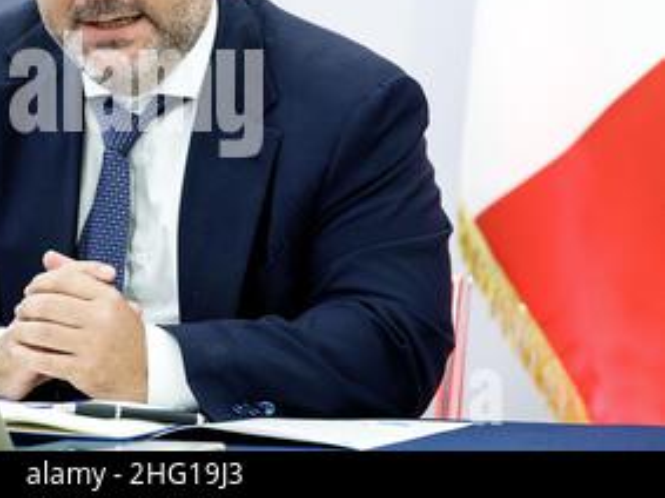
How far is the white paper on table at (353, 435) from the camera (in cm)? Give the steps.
Endpoints: (206, 427), (467, 427)
Real size: about 29.1 cm
Size in the image = 467 - 206 = 261 px
Focal length: about 3440 px
Depth = focal length * real size / size in the image = 3440 * 29.1 / 261 = 383.5 cm
